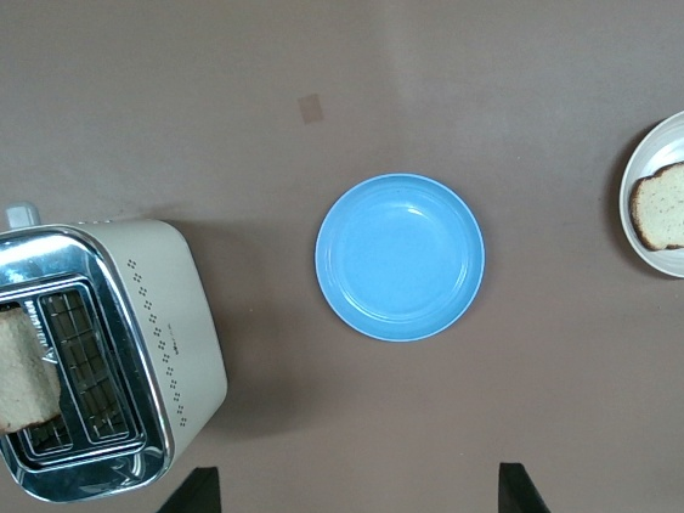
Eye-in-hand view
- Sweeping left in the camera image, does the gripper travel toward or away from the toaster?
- toward
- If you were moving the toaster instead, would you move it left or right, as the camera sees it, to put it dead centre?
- right
